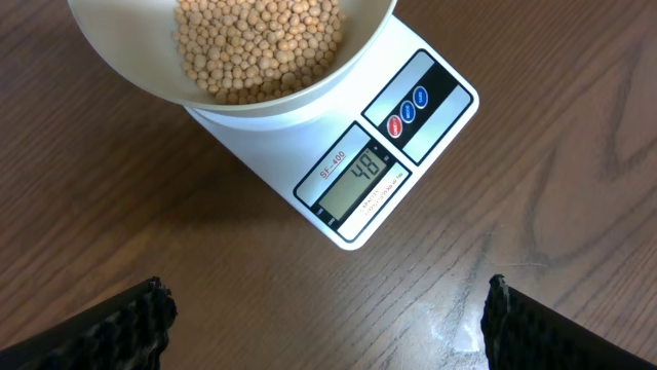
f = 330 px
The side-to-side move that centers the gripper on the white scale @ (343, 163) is 0.008 m to the right.
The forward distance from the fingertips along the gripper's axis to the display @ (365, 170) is 0.148 m.
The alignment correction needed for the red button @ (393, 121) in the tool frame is 0.045 m to the right and 0.007 m up.
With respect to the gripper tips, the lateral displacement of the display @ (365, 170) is 0.025 m to the right.
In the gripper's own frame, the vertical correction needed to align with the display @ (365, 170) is 0.023 m down.
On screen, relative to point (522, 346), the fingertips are higher.
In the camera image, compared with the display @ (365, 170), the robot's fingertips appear lower.
